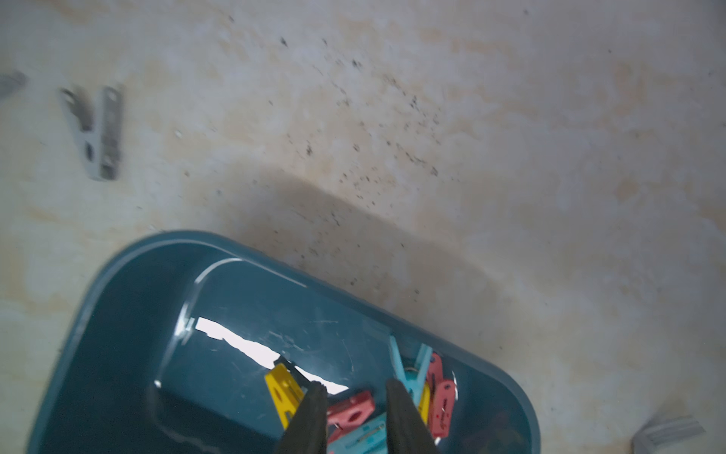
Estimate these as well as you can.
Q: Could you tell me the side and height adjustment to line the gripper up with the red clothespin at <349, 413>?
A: 7 mm to the left, 97 mm down
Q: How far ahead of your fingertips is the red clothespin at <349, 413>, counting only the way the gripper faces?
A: 47 mm
